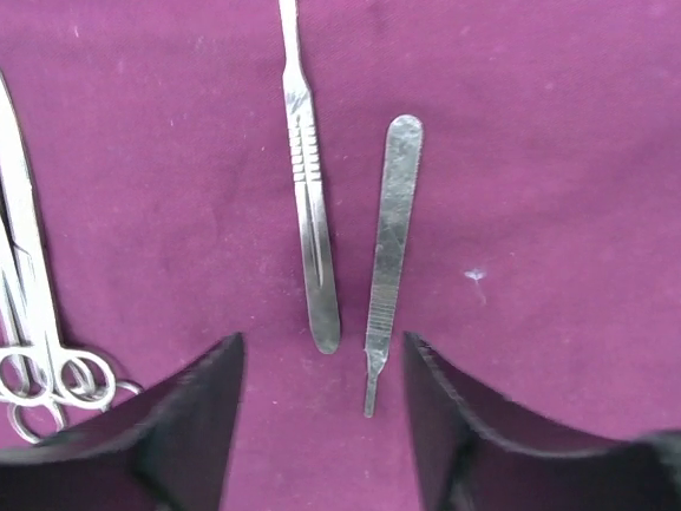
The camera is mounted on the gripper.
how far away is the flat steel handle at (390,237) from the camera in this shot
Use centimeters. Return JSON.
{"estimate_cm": 16.8}
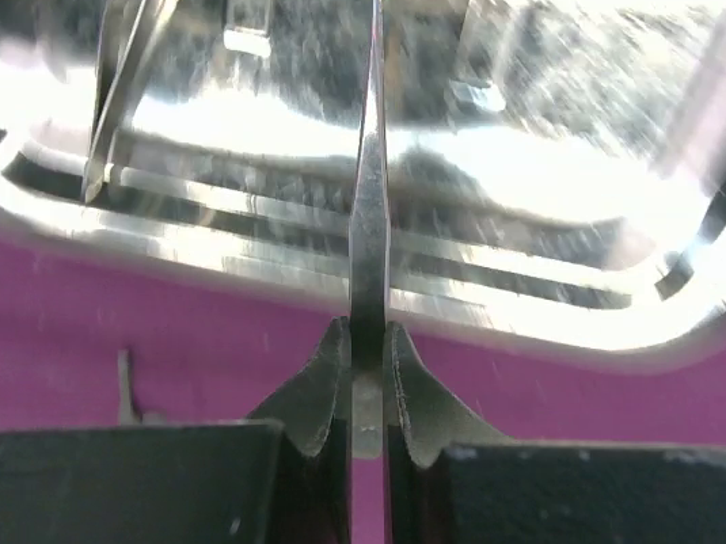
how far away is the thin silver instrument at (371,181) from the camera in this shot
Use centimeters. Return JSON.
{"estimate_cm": 12.6}
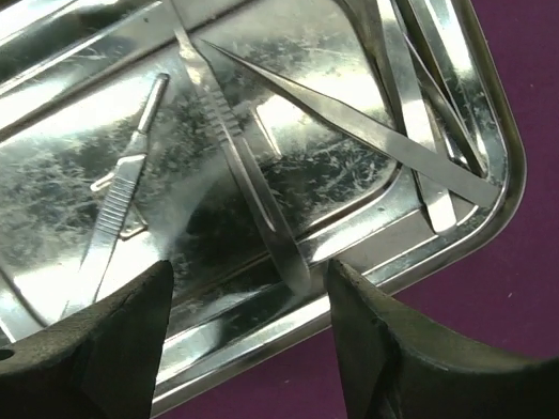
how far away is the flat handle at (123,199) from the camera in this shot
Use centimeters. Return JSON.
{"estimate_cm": 16.3}
